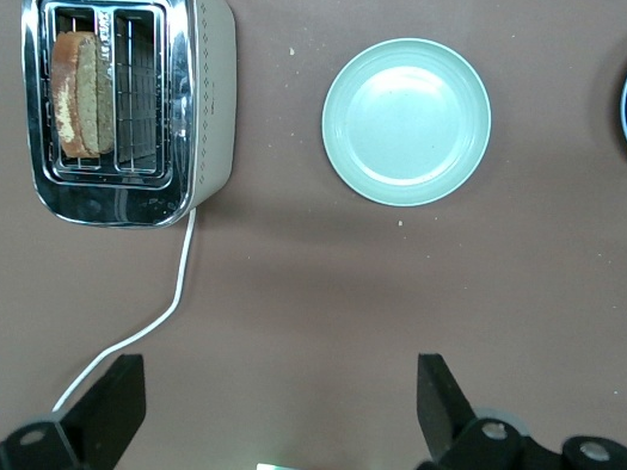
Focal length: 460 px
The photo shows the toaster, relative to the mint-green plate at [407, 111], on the left.
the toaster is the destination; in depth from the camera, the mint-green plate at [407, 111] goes closer
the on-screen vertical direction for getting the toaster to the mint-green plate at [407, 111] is down
